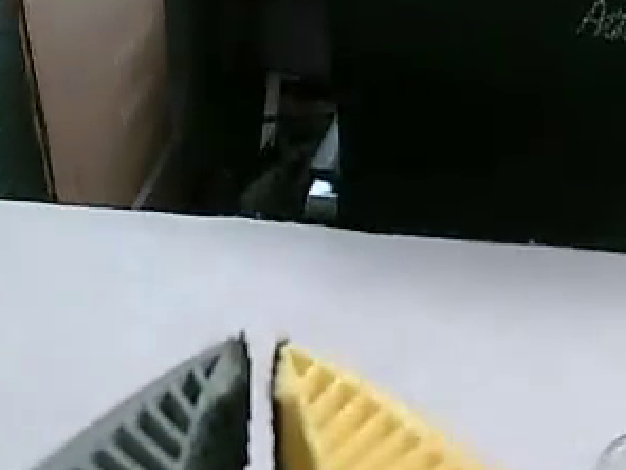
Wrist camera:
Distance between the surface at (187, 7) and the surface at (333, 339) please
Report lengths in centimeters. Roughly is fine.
146
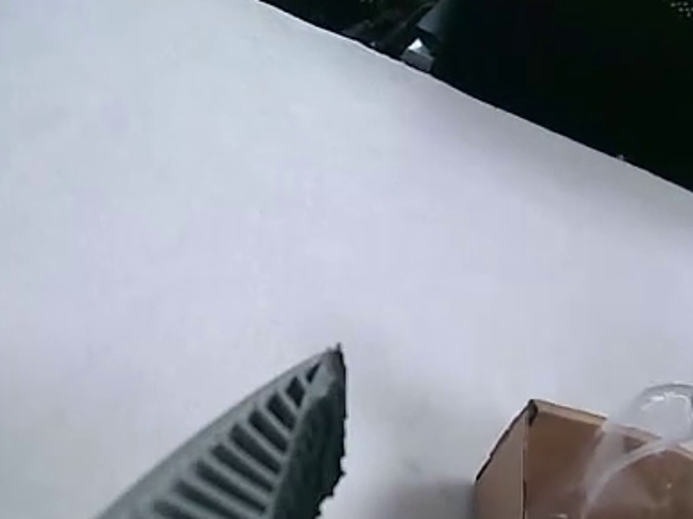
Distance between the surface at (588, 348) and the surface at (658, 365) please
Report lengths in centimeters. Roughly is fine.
3
